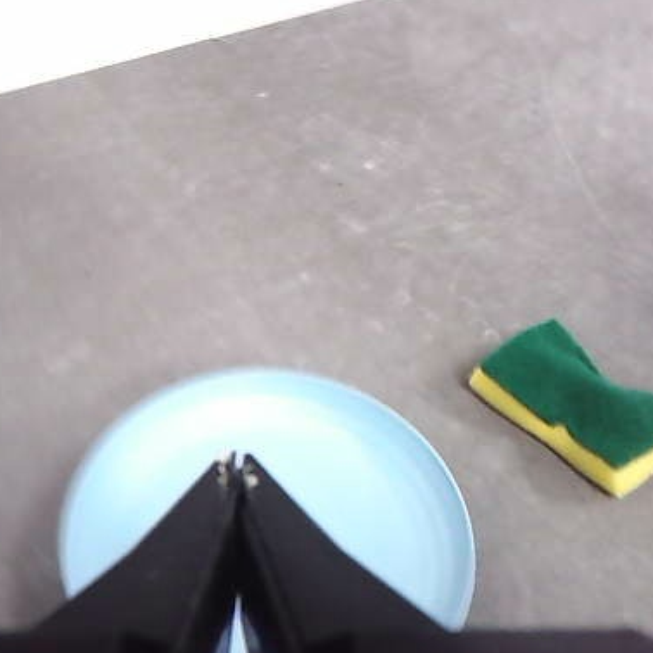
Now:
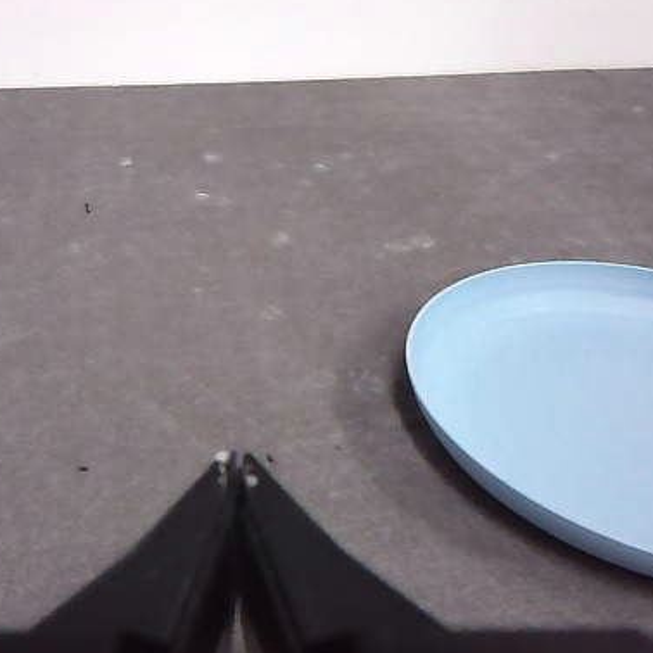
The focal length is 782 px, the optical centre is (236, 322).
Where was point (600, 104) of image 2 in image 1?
[229, 95]
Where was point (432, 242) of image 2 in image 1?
[89, 350]
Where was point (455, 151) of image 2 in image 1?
[101, 200]
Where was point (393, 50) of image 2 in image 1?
[23, 59]
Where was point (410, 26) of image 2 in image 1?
[33, 33]
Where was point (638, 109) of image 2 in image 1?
[262, 96]
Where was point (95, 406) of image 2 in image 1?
out of view
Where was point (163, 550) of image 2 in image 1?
on the gripper
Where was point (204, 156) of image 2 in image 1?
out of view
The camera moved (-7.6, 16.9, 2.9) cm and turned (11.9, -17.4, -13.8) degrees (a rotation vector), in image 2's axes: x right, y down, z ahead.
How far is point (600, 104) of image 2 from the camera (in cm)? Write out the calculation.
Same point in image 1: (229, 95)
Lens distortion: small
Without the rotation = (229, 95) rotated by (-11.9, 17.4, 13.8) degrees = (504, 290)
Shift in y = 290 − 104 = 186 px
Pixels from centre = 290 − 322 = -32 px
Depth = (focal length × move down − pixels from centre × move ahead) ÷ shift = (782 × 16.9 − (-32) × 2.9) ÷ 186 = (13215.8 − (-92.8)) ÷ 186 = 13308.6 ÷ 186 = 71.6 cm
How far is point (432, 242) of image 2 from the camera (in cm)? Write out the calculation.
Same point in image 1: (89, 350)
Lens distortion: small
Without the rotation = (89, 350) rotated by (-11.9, 17.4, 13.8) degrees = (304, 507)
Shift in y = 507 − 242 = 265 px
Pixels from centre = 507 − 322 = 185 px
Depth = (focal length × move down − pixels from centre × move ahead) ÷ shift = (782 × 16.9 − 185 × 2.9) ÷ 265 = (13215.8 − 536.5) ÷ 265 = 12679.3 ÷ 265 = 47.8 cm
